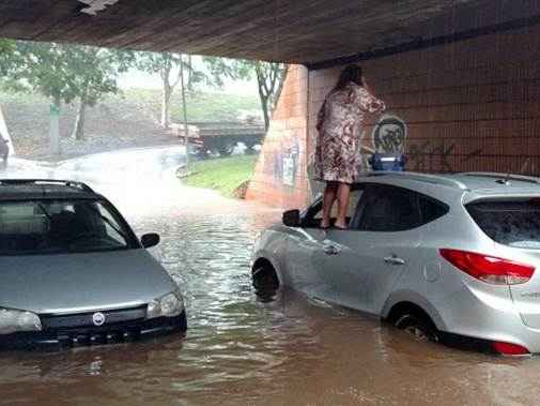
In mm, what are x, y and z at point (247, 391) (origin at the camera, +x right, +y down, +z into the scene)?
(-152, 1281, 5333)

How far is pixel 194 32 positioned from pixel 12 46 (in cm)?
1025

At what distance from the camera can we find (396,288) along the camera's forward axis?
6.14 metres

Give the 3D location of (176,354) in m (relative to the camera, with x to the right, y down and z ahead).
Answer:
(-0.74, 1.20, 6.24)

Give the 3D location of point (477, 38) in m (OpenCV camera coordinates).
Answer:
(3.32, -2.64, 12.42)

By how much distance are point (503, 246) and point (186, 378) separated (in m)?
2.44

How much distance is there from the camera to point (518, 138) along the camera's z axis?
11.5 metres

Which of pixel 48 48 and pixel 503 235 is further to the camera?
pixel 48 48

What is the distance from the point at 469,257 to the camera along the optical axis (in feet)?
18.1

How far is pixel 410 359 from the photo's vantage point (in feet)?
19.3

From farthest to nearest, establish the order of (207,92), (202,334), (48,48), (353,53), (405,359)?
1. (207,92)
2. (48,48)
3. (353,53)
4. (202,334)
5. (405,359)

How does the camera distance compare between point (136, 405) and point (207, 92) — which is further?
point (207, 92)

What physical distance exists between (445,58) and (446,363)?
866cm

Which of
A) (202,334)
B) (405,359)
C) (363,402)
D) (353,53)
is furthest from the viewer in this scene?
(353,53)

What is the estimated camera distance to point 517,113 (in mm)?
11512

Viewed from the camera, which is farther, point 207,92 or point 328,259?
point 207,92

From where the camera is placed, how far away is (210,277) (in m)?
9.95

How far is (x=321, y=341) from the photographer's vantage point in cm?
656

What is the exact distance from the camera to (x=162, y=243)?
1346 cm

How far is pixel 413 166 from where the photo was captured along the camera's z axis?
14.4 meters

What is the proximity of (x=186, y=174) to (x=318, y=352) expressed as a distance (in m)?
30.1

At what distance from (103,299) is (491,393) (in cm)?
287

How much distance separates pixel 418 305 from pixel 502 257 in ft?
2.65
